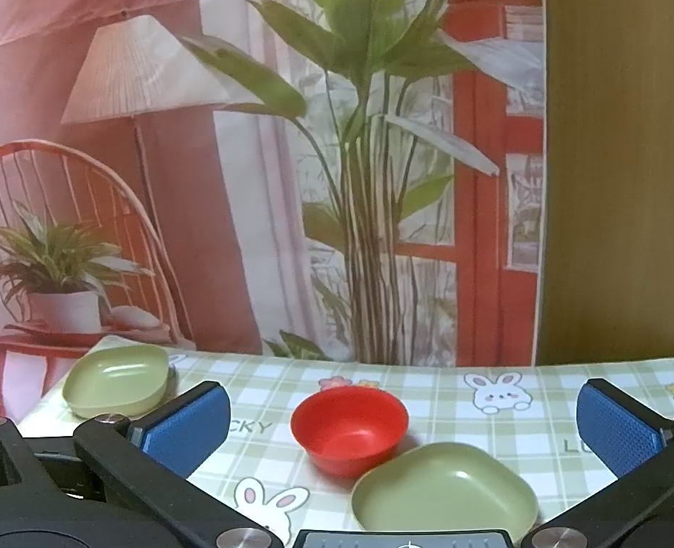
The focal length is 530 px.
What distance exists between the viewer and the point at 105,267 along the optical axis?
749mm

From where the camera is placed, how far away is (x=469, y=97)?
561mm

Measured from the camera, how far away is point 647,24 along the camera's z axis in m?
0.489

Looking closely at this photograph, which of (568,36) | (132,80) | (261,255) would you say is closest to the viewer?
(568,36)

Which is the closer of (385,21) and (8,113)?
(385,21)

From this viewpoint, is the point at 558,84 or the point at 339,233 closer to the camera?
the point at 558,84

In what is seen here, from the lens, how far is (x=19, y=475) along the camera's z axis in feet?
0.226

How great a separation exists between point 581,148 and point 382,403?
368mm

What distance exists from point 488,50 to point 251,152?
0.299 meters

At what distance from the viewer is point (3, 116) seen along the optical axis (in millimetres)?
634

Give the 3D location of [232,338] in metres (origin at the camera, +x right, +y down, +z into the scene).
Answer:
(-0.157, 0.095, 0.786)

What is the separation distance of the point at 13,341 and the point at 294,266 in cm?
57.0

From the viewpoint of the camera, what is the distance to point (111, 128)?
63.0cm

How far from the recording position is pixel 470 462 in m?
0.481

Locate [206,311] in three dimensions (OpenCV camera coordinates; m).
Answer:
(-0.191, 0.054, 0.768)

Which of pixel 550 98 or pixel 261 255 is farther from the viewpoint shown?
pixel 261 255

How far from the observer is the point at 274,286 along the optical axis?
72.5cm

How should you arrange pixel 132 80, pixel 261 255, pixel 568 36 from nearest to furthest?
pixel 568 36 < pixel 132 80 < pixel 261 255

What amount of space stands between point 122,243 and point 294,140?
29.9 cm

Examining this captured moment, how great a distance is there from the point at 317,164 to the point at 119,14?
1.026ft

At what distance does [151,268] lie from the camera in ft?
2.430

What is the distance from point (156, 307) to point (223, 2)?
44.6 cm

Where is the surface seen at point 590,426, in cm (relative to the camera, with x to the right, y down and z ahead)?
(6.0, 3.7, 11.6)
